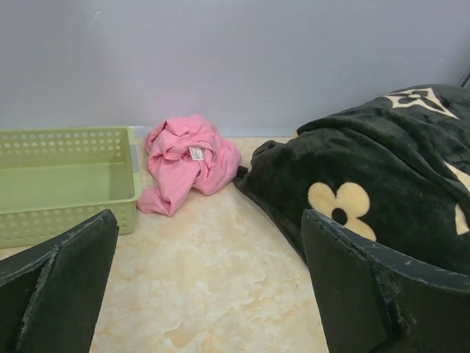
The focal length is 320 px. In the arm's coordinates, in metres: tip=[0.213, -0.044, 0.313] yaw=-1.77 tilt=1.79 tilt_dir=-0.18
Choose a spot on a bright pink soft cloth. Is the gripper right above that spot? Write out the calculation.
Bright pink soft cloth: at (181, 173)
Spot straight below the gripper: below the picture
Offset right in the picture ≈ -0.025 m
Offset up in the picture ≈ 0.366 m
Picture right, in the arm's axes = (cos(yaw), sin(yaw)) = (cos(-1.77), sin(-1.77)) = (-0.198, -0.980)
Picture up, in the arm's axes = (-sin(yaw), cos(yaw)) = (0.980, -0.198)
Move = offset right × picture right + offset up × picture up = -0.025 × (-0.198, -0.980) + 0.366 × (0.980, -0.198) = (0.364, -0.048) m
Goal = tip + move = (0.213, -0.044) + (0.364, -0.048) = (0.577, -0.092) m
Length of the move = √(0.364² + (-0.048)²) = 0.367 m
Lined up (within 0.02 m)? 0.367 ≥ 0.02, so no
